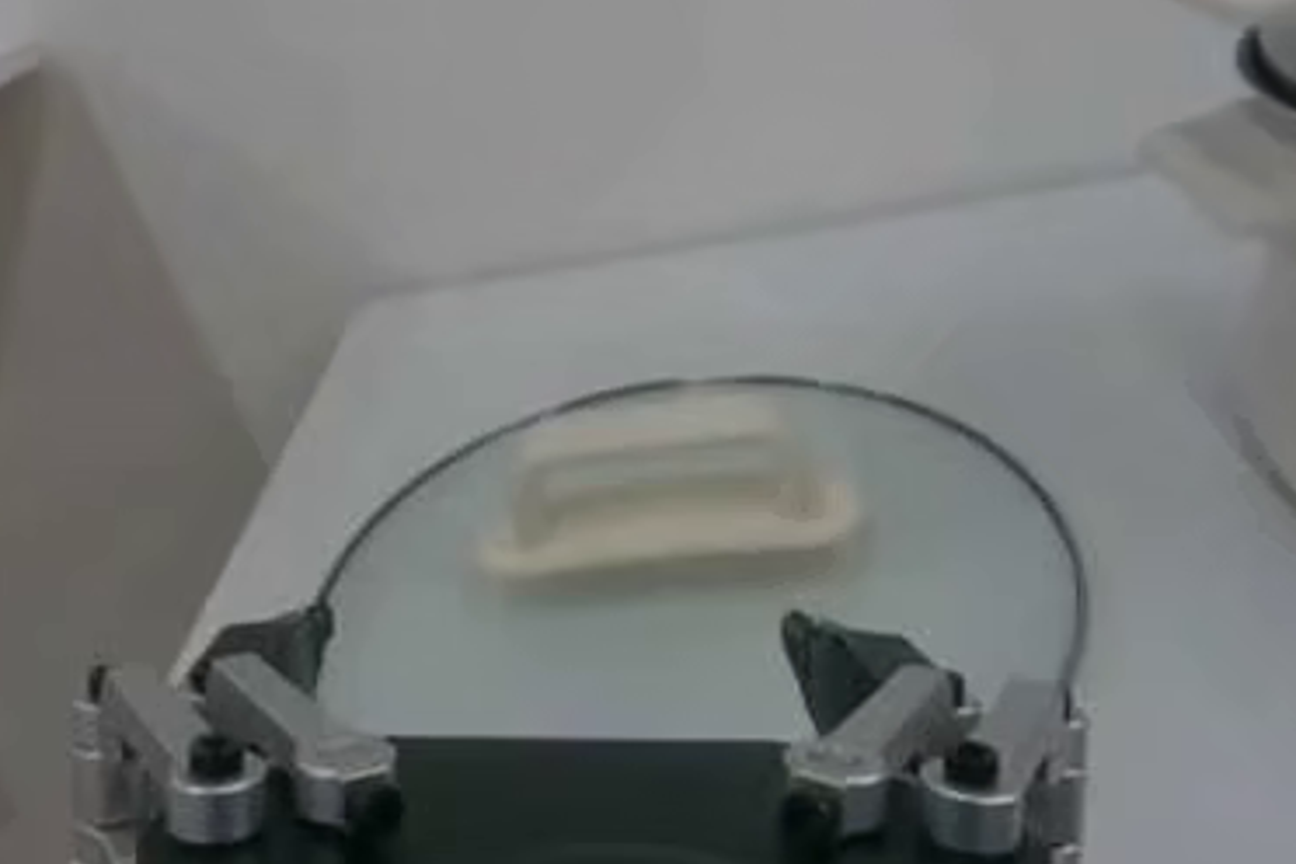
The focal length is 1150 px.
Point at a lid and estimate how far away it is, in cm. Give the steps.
Pixel: (569, 583)
Opposite edges: (343, 557), (1078, 557)
Apparent size = 1078 − 343 = 735 px
True size ≈ 28.7 cm
Depth = focal length × true size ÷ apparent size = 1150 × 28.7 ÷ 735 = 44.9 cm
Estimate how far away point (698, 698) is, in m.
0.384
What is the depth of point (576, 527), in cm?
42.8
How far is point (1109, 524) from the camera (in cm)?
41.3
